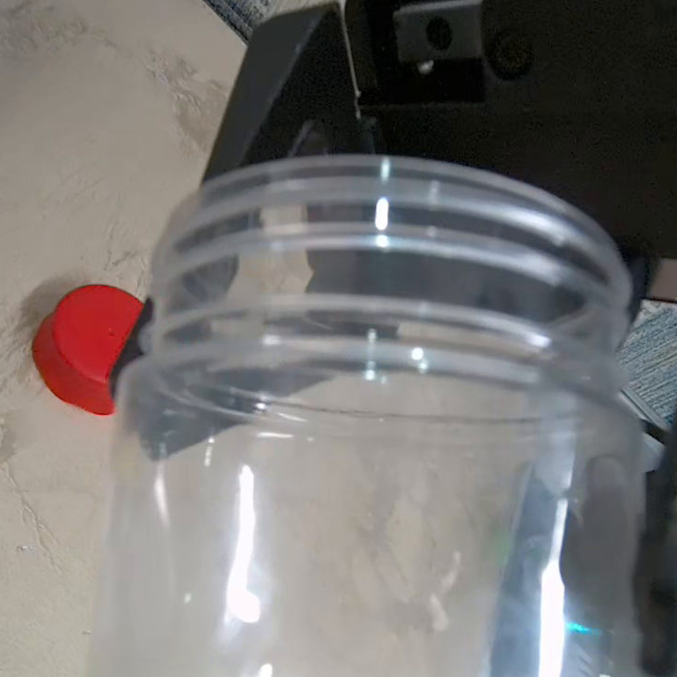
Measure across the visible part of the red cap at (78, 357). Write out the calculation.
True size: about 7.0 cm
Edges: (66, 403), (98, 284)
Apparent size = sqrt((98 - 66)^2 + (403 - 284)^2) = 123 px
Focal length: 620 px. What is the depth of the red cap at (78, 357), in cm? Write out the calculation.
Distance from the camera = focal length * true size / apparent size = 620 * 7.0 / 123 = 35.3 cm
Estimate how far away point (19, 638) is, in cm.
30.9
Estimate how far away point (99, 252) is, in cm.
41.1
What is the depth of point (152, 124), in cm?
47.7
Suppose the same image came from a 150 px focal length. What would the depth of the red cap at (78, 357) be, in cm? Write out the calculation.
Distance from the camera = focal length * true size / apparent size = 150 * 7.0 / 123 = 8.5 cm
